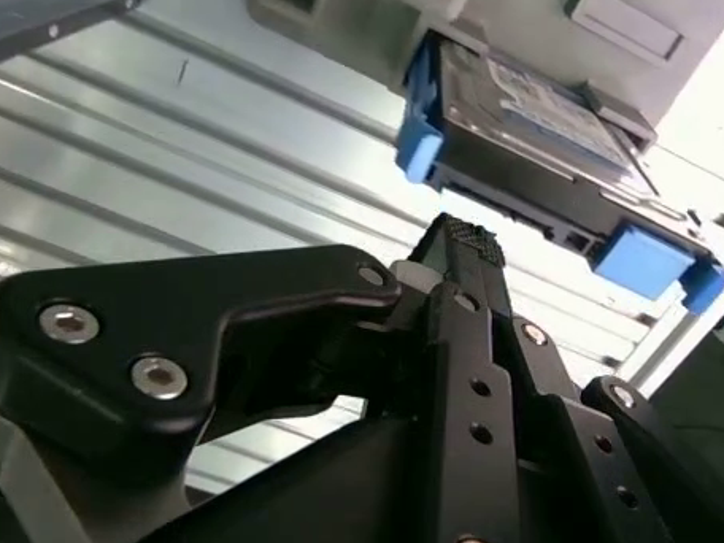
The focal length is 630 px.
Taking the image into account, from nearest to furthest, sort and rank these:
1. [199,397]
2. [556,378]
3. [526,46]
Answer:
[199,397] < [556,378] < [526,46]

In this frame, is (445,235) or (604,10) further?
(604,10)

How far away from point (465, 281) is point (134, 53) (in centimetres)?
27.3

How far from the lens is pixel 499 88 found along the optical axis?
24.3cm

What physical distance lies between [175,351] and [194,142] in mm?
304

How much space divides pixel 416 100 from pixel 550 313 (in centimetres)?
22.4

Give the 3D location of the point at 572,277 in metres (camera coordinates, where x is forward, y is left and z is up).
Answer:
(0.385, -0.132, -0.003)

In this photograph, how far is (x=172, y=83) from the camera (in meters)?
0.348

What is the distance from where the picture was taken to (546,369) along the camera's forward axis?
11.7 centimetres

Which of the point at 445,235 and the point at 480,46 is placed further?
the point at 480,46

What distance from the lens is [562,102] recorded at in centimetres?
28.1

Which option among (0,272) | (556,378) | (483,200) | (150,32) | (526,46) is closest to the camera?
(556,378)

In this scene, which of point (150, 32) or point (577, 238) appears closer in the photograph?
point (577, 238)

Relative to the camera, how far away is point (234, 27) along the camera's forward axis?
0.329 metres

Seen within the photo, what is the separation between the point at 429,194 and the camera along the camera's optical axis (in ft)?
1.200

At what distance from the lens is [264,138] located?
0.359m

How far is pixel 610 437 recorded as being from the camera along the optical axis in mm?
97

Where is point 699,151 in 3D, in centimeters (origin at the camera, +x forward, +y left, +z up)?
(33.6, -18.8, 6.7)

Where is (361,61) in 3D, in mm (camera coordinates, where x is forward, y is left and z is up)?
(326, 0, 108)

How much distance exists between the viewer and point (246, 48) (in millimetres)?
334

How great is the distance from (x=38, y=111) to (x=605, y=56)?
1.000 feet

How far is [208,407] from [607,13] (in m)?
0.288

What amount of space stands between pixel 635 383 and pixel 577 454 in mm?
376
